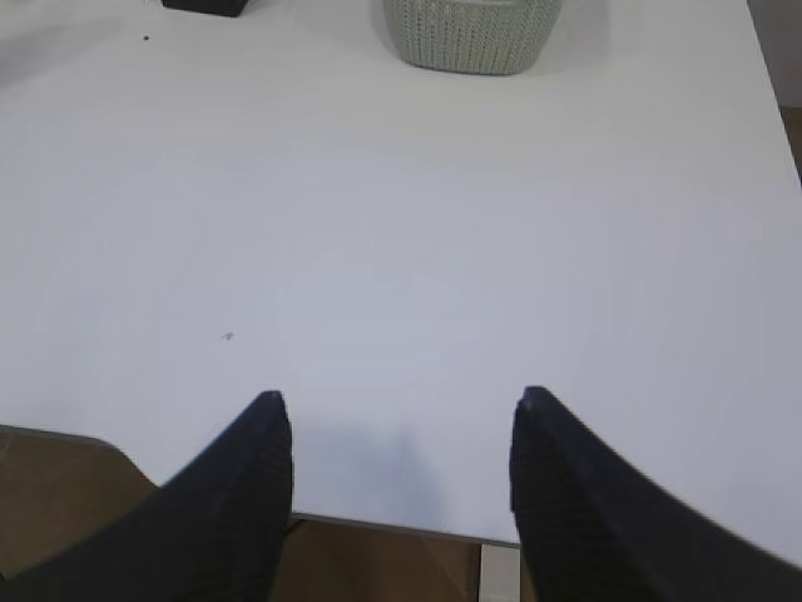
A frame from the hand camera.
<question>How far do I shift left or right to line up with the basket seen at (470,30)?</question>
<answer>Right: 6.4 cm</answer>
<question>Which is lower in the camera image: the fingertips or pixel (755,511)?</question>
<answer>Pixel (755,511)</answer>
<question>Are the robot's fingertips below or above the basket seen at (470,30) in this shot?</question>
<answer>Below</answer>
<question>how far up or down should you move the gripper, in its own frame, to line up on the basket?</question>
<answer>Up: 4.9 cm</answer>
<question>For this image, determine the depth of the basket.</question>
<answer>47.4 cm</answer>
